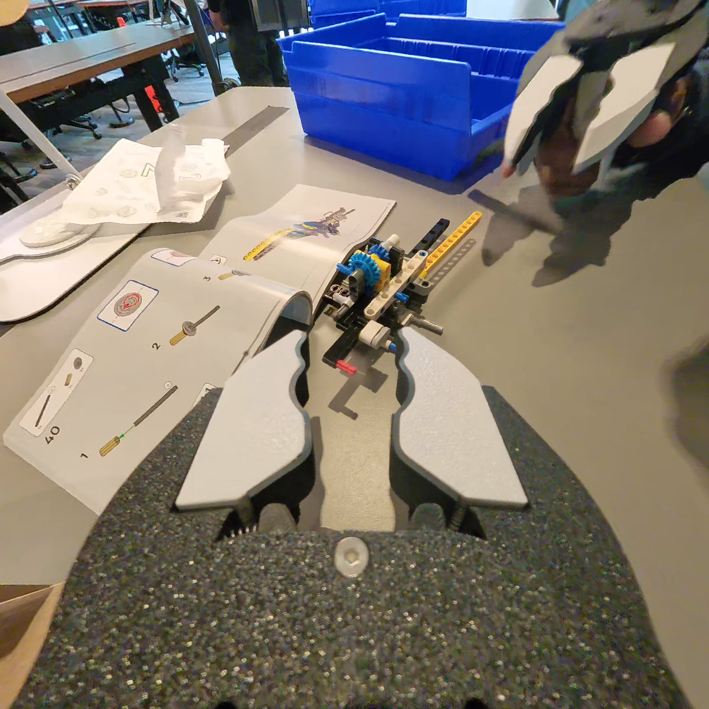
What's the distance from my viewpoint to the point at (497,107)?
41.6 centimeters
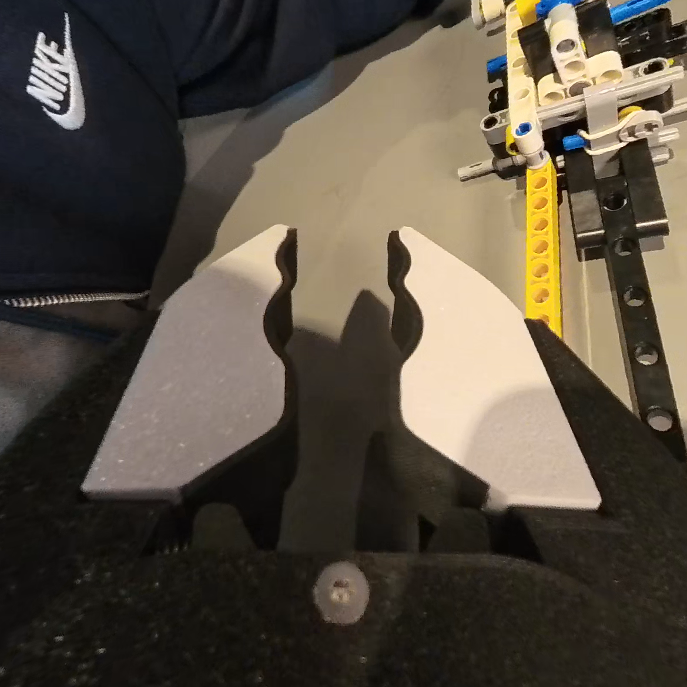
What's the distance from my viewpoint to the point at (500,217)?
17.6 centimeters
